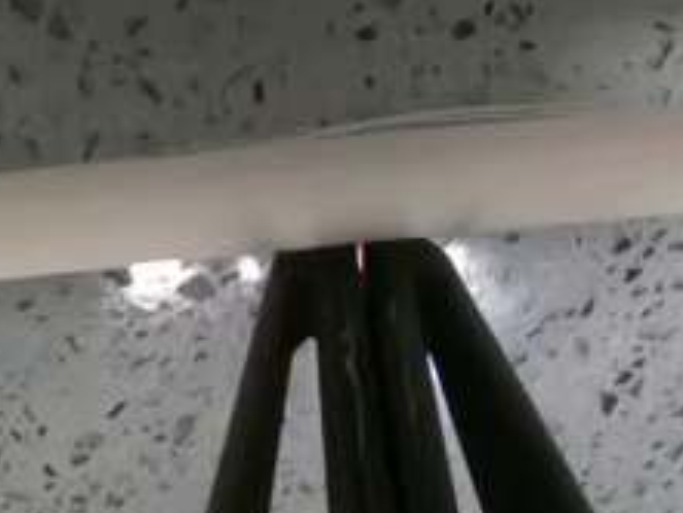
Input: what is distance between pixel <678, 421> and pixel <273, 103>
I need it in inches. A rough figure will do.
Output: 3
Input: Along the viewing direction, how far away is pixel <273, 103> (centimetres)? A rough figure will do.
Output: 14
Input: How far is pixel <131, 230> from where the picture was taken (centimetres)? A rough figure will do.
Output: 10
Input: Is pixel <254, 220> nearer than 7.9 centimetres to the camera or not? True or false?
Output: false
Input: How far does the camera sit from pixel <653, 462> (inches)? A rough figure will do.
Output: 7
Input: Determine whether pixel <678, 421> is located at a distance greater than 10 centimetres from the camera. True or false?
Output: true
